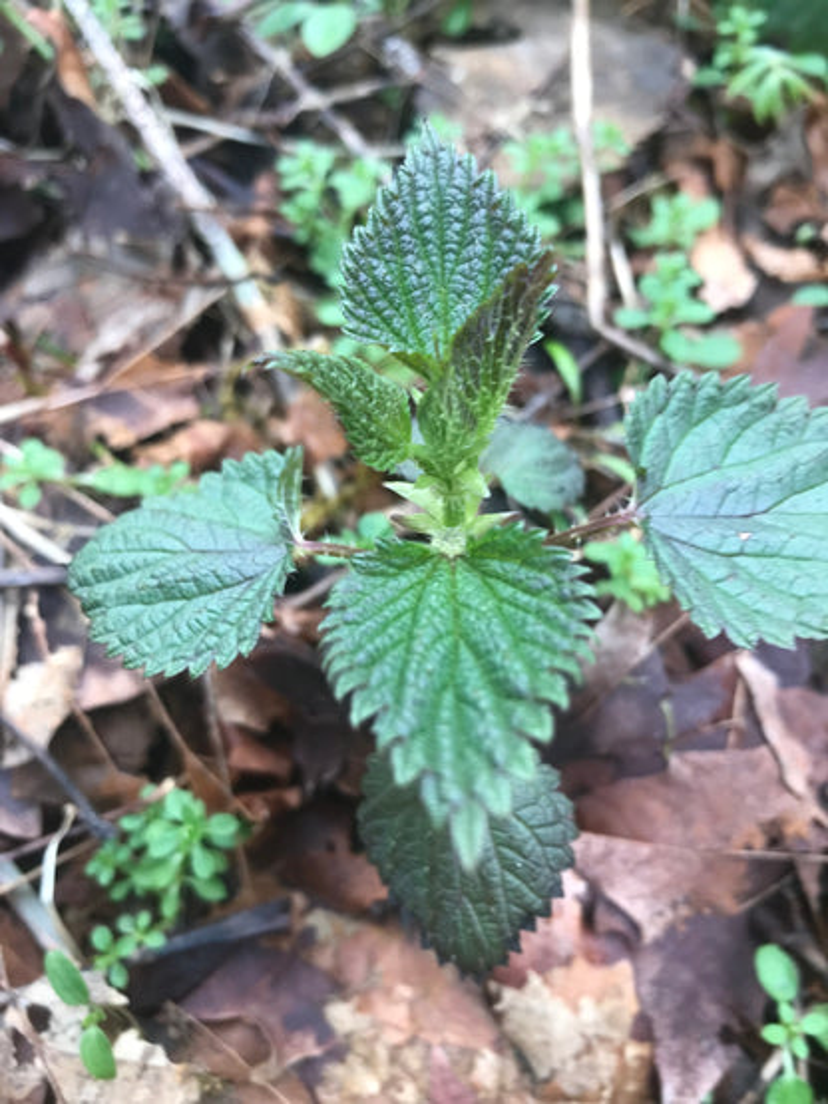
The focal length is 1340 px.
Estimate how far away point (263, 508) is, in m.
0.25
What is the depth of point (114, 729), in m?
0.29
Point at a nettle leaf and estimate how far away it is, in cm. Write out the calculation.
Location: (460, 665)
Edges: (464, 864), (472, 542)
Apparent span = √((472 − 464)² + (864 − 542)²) = 322 px
True span ≈ 5.0 cm
Distance = focal length × true span / apparent span = 1340 × 5.0 / 322 = 20.8 cm
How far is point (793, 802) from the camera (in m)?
0.28
